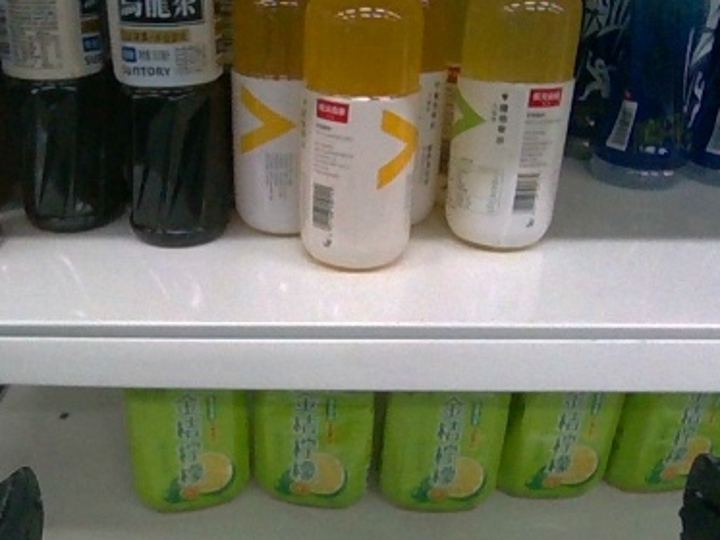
depth of pixel (649, 155) (centimetres):
58.8
pixel (435, 56) vs pixel (419, 350) depth delta (centimetres):
6.4
farther one between pixel (70, 523) and pixel (321, 80):
pixel (70, 523)
viewer distance to pixel (356, 99) (centimetres):
40.1
pixel (435, 56) distance from pixel (321, 80) (centimetres):
8.6
distance between pixel (419, 350) and pixel (334, 527) (centimetres):
27.0
pixel (334, 527) depth from viewpoint (centimetres):
60.5
pixel (356, 99) to pixel (70, 523) straight line (centimetres):
41.8
